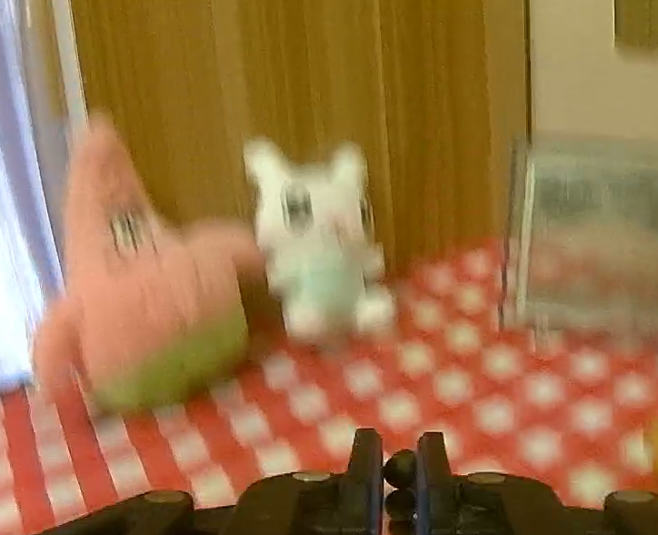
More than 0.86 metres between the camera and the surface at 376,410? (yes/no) No.
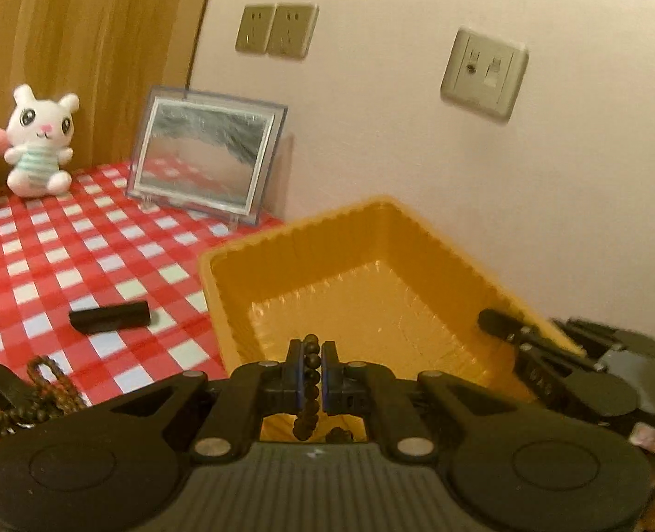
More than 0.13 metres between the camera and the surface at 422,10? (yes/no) Yes.
